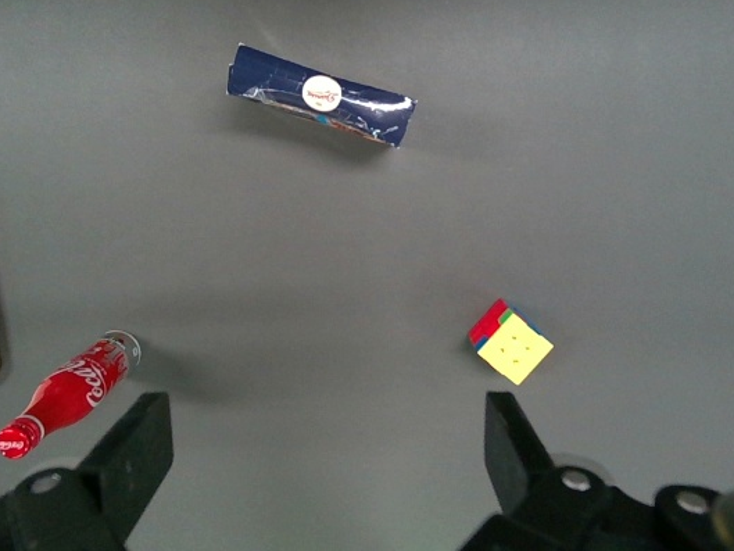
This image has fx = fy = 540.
Query: fingertips to the bottle near (x=64, y=397), forward component along the gripper's axis only? In cm, please. Digits only.
Result: 30.7
